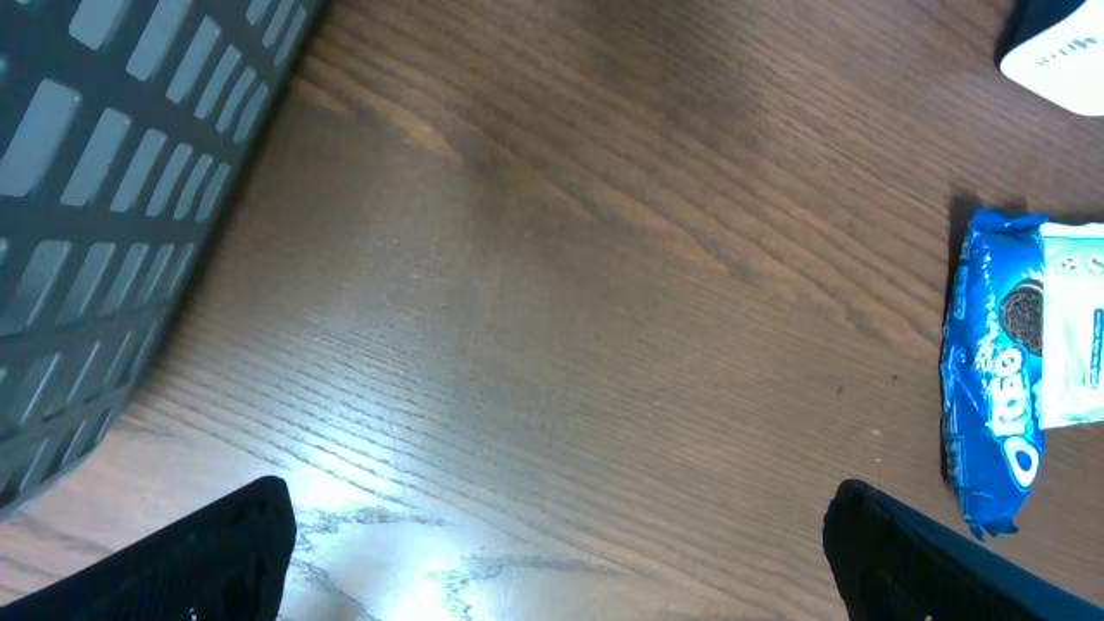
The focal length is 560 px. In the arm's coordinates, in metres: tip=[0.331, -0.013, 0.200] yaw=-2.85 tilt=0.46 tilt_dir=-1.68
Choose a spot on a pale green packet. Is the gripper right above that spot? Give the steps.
Pale green packet: pixel (1072, 395)
Spot straight below the gripper: (479, 362)
Gap right in the image ≈ 0.364 m
Gap up in the image ≈ -0.024 m
Image right, in the arm's axes = (cos(yaw), sin(yaw)) = (cos(-2.85), sin(-2.85)) = (-0.958, -0.287)
Image up, in the arm's axes = (-sin(yaw), cos(yaw)) = (0.287, -0.958)
Move = gap right × image right + gap up × image up = 0.364 × (-0.958, -0.287) + (-0.024) × (0.287, -0.958) = (-0.356, -0.081) m
Goal = tip + move = (0.331, -0.013) + (-0.356, -0.081) = (-0.025, -0.094) m
Distance to move = √((-0.356)² + (-0.081)²) = 0.365 m
Lined up (within 0.02 m)? 0.365 ≥ 0.02, so no
